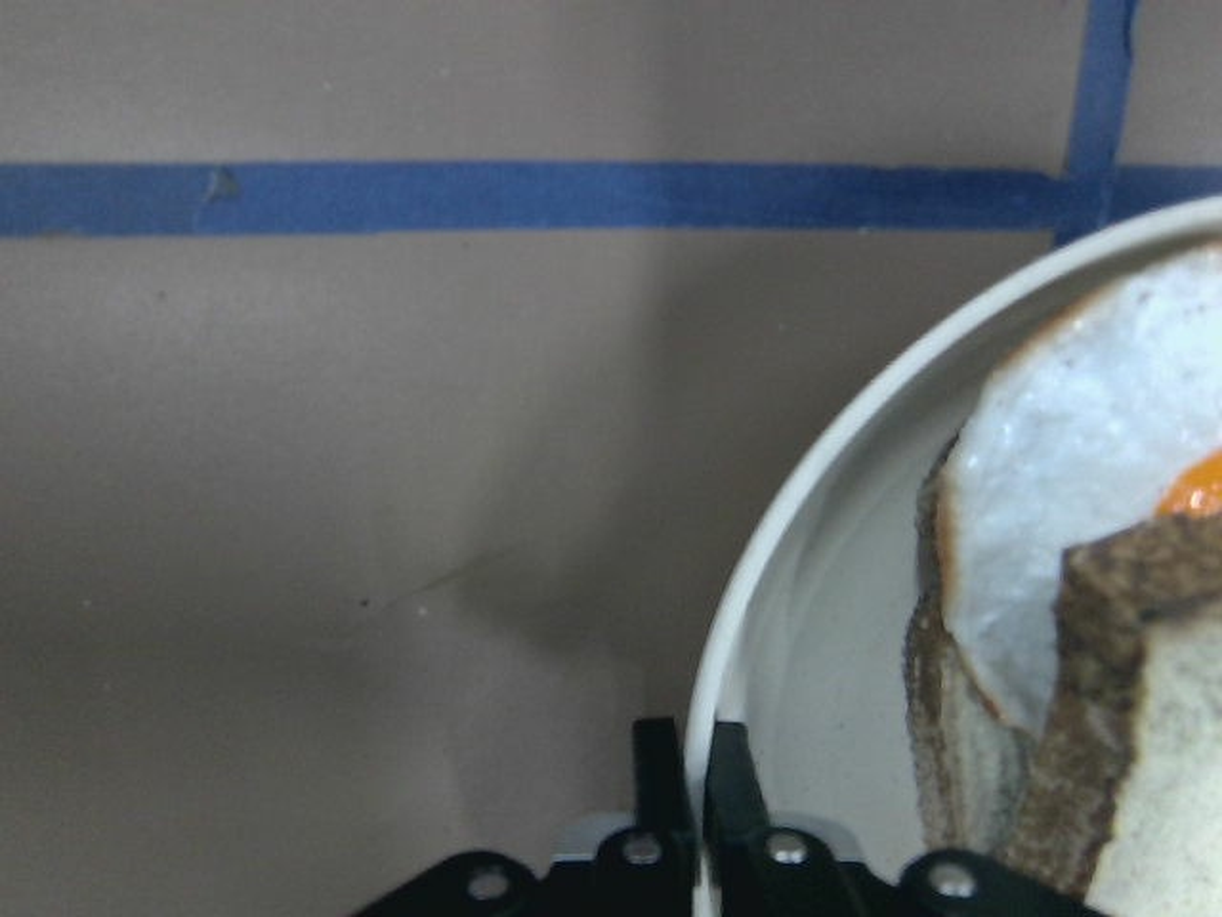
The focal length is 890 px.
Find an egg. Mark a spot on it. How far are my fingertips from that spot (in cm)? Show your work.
Where the fingertips would meet: at (684, 779), depth: about 16.0 cm
Egg: at (1093, 430), depth: about 14.7 cm
Forward = object depth - fingertip depth = 14.7 - 16.0 = -1.3 cm
Right of the fingertips: about 6.7 cm
Down from the fingertips: about -6.3 cm
Total distance = sqrt(forward^2 + right^2 + down^2) = sqrt((-1.3)^2 + 6.7^2 + (-6.3)^2) = 9.3 cm
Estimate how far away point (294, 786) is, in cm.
16.1
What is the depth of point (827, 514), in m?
0.165
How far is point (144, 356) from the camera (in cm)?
13.4
